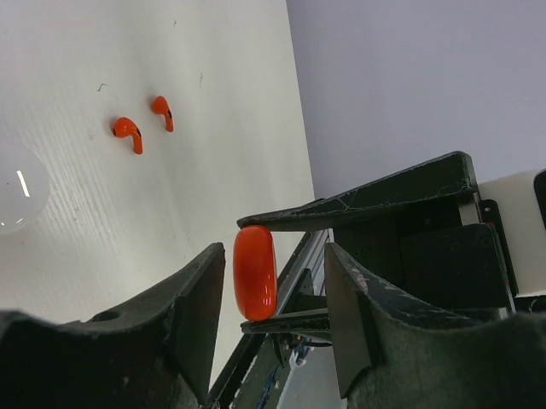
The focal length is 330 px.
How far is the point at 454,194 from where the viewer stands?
16.3 centimetres

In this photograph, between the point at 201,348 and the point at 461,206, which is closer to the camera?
the point at 201,348

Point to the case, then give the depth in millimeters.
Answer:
[254, 273], 155 millimeters

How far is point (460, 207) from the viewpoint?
0.567 feet

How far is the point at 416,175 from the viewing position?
17.1 centimetres

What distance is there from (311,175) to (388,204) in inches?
24.91

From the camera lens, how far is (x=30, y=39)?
19.2cm

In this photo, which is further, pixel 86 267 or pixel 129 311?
pixel 86 267

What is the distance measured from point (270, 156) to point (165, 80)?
24.5cm

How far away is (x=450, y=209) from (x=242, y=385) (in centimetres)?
34.7

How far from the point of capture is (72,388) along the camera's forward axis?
0.041 m

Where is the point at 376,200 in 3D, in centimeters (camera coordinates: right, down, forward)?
(5.2, -0.2, 17.6)

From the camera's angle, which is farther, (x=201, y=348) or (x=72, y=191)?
(x=72, y=191)

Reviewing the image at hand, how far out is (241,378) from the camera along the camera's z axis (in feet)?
1.341

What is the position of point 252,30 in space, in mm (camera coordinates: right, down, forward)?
(-37, -254, 484)

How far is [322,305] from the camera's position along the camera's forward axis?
552 millimetres

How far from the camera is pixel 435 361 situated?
0.167 feet

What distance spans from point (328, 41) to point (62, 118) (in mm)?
605
